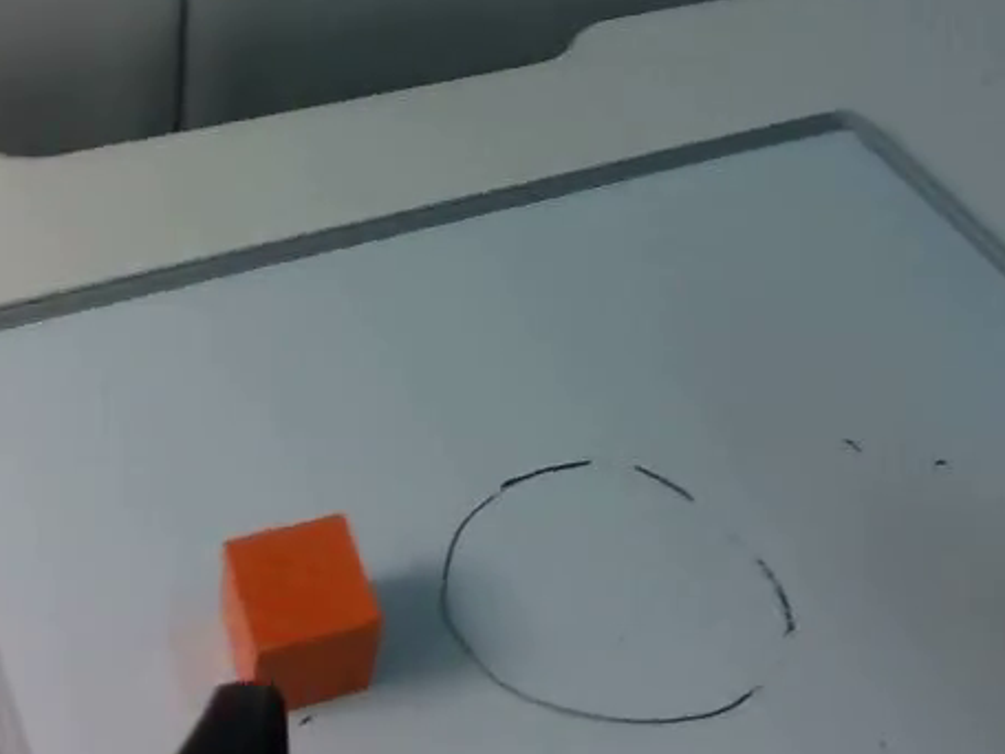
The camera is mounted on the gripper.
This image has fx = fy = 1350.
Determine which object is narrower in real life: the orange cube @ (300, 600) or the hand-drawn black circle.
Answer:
The orange cube
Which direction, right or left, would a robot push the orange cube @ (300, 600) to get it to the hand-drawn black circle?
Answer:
Right
